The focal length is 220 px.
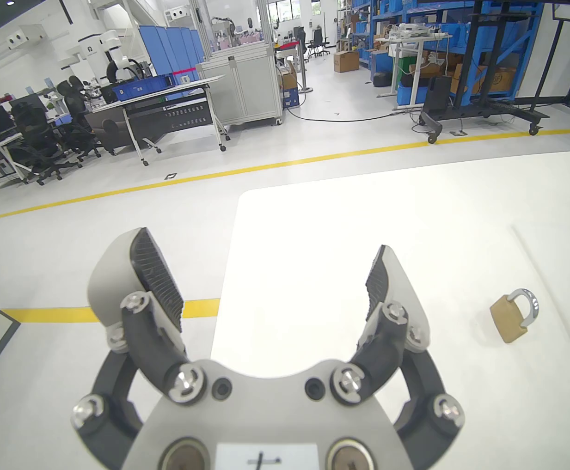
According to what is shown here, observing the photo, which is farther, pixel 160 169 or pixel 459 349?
pixel 160 169

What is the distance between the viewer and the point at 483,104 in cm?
214.1

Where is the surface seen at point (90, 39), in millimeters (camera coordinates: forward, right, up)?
(2489, -2520, 2548)

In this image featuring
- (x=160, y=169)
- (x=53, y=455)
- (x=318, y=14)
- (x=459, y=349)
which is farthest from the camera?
(x=318, y=14)

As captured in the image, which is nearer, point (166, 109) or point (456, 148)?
point (456, 148)

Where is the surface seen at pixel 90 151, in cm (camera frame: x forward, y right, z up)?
(341.2, -327.1, 141.1)

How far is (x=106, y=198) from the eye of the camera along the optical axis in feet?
6.981

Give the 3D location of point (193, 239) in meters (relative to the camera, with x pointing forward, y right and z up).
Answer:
(1.493, -0.629, -0.032)

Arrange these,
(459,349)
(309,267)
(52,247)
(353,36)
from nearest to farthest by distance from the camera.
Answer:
(459,349) < (309,267) < (52,247) < (353,36)

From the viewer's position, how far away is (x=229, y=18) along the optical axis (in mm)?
2445

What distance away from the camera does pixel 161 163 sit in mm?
2508

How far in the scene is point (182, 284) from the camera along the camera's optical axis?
123.8 cm

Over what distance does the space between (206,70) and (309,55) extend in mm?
4838

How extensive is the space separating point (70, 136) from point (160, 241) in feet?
10.974

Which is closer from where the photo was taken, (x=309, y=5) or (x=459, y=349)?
(x=459, y=349)

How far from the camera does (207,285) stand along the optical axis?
3.975 feet

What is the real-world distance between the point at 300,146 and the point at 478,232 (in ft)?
7.053

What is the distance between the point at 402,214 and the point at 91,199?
2893mm

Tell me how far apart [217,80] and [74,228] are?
2.167 meters

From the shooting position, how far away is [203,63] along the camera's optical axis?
2.390m

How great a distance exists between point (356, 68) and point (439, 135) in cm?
360.7

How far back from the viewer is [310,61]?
5.722m

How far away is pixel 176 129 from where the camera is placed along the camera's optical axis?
2.557 m
